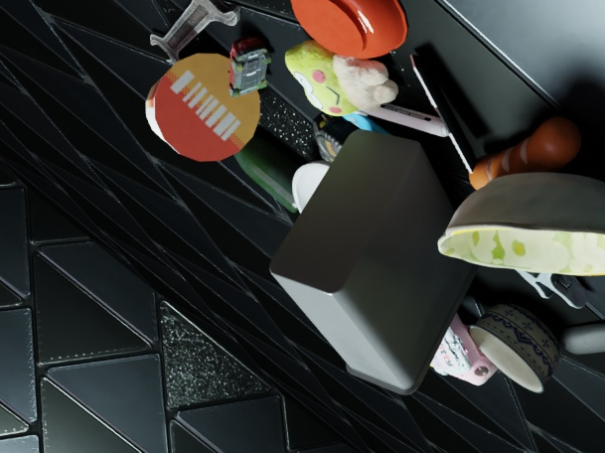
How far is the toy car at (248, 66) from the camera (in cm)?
100.2
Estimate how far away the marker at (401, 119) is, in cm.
90.2
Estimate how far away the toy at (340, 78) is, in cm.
88.4
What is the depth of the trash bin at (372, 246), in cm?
96.3
